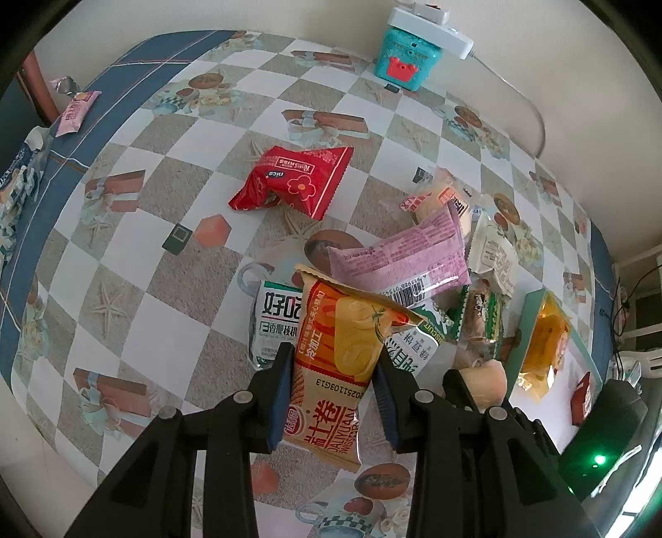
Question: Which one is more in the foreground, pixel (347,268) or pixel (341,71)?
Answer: pixel (347,268)

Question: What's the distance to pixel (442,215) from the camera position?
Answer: approximately 16.5 centimetres

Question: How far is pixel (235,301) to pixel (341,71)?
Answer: approximately 34.3 centimetres

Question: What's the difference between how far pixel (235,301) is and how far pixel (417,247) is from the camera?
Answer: approximately 2.9 centimetres

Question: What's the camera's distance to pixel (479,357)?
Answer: approximately 21.0 centimetres

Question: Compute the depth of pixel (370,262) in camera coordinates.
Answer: approximately 15.2 centimetres

